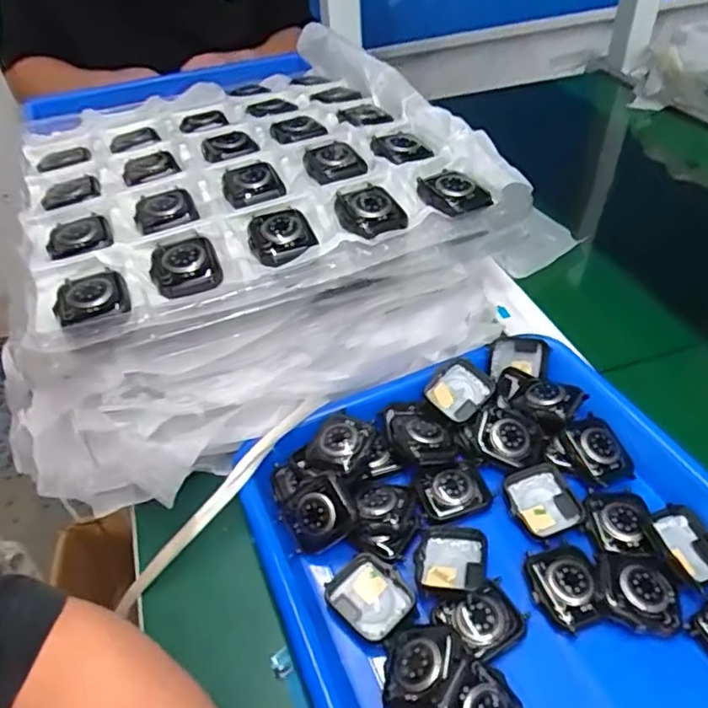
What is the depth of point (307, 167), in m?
0.45
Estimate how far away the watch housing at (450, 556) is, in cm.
33.9
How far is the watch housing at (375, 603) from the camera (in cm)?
33.0
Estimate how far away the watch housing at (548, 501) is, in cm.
36.2
